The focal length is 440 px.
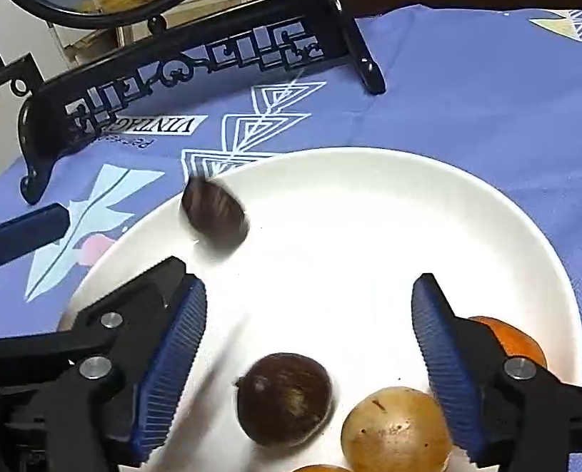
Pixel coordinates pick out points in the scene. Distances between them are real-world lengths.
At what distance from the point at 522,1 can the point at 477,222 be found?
3.030 feet

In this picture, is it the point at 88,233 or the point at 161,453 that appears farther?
the point at 88,233

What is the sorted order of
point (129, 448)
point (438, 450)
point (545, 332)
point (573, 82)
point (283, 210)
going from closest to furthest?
point (129, 448)
point (438, 450)
point (545, 332)
point (283, 210)
point (573, 82)

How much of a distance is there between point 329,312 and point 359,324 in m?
0.02

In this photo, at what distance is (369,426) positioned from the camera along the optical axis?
14.4cm

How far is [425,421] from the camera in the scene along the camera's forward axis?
0.14 metres

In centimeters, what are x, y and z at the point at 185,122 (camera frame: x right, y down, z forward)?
(-11.1, -11.6, 43.9)

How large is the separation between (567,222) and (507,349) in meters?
0.12

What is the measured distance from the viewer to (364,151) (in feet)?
0.85

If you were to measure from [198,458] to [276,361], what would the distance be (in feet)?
0.20

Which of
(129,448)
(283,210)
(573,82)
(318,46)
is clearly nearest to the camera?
(129,448)

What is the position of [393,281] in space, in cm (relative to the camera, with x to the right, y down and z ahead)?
(5.3, 2.4, 22.3)

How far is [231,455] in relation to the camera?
0.18 metres

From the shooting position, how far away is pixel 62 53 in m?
1.24

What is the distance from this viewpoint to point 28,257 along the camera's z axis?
13.60 inches

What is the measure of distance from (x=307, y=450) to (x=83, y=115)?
42.4 cm

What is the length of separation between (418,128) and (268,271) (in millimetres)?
165

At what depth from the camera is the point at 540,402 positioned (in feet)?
0.23

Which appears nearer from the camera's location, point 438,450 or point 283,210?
point 438,450

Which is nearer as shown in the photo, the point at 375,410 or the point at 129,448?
the point at 129,448

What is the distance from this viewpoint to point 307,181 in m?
0.27

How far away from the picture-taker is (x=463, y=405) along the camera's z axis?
0.08 meters

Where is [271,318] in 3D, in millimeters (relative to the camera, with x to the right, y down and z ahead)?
(-10, 44, 230)
